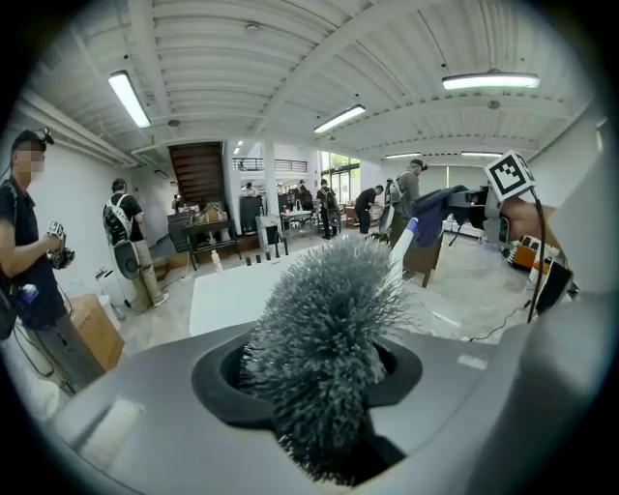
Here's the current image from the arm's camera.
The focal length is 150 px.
<question>distance camera the spot at (359, 202)
No need to be exact.</question>
<answer>2.9 m</answer>
<question>Work out how far the spot at (400, 213) is from the camera's viewpoint. No need to be exact.</question>
<answer>1.5 m</answer>
<question>From this vantage point, how far off is the spot at (415, 180)? No need to be exact.</question>
<answer>1.4 m</answer>
<question>Depth of the spot at (412, 183) from the viewer? No need to be exact.</question>
<answer>1.4 m</answer>
<question>How far does the spot at (400, 213) sit from the spot at (359, 202)? No need to be exact.</question>
<answer>1.5 m</answer>
